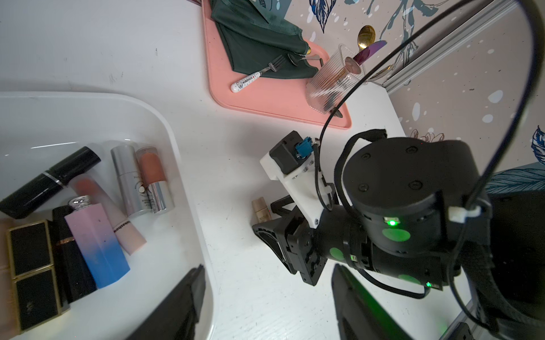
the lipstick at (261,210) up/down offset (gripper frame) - 9.6 cm down
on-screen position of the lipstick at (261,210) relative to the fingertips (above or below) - above
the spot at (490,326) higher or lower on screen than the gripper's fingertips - lower
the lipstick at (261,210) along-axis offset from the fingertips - 16.3 cm
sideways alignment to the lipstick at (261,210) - 1.2 cm to the left
